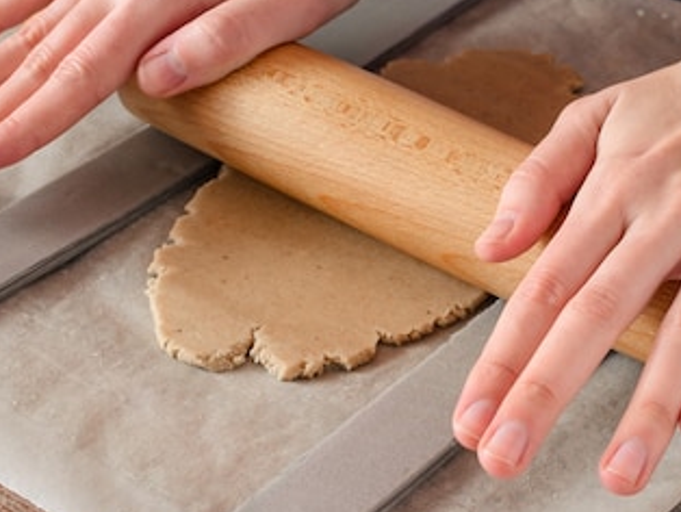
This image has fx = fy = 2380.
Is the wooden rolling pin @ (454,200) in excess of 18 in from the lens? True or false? True.
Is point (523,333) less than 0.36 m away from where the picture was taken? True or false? False.
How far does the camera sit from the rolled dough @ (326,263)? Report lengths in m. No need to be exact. ~1.00 m.
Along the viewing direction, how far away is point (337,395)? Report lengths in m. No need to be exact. ~0.95 m.
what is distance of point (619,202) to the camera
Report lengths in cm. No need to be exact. ~91 cm.
